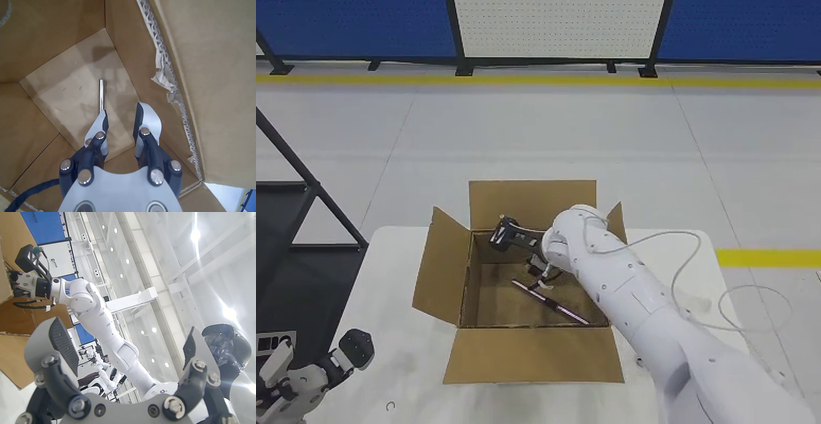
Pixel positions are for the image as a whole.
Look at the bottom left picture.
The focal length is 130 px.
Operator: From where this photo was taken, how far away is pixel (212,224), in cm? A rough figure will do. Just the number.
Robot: 337
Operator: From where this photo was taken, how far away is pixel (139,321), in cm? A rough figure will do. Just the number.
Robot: 701
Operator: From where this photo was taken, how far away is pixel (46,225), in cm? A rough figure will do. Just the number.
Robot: 224
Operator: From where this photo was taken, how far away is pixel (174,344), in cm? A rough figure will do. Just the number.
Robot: 517
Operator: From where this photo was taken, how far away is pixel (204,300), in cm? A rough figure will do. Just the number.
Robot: 429
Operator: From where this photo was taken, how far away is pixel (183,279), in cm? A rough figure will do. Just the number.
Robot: 465
